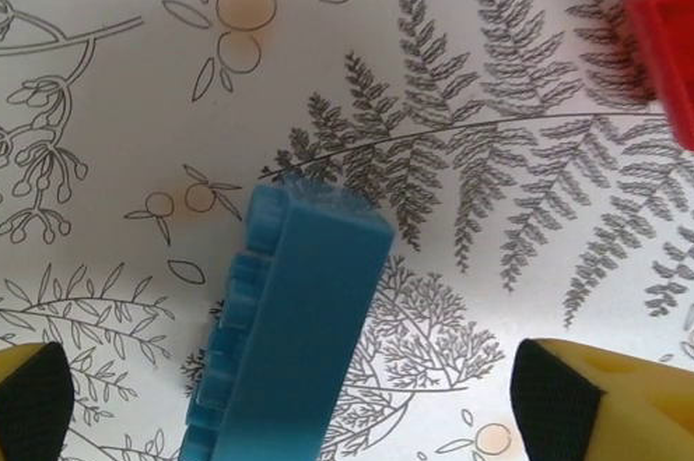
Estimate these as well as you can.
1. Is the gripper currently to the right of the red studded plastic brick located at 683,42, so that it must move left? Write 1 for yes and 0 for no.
0
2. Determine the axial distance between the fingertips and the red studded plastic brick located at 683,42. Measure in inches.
1.3
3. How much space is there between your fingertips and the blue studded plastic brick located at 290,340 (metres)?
0.004
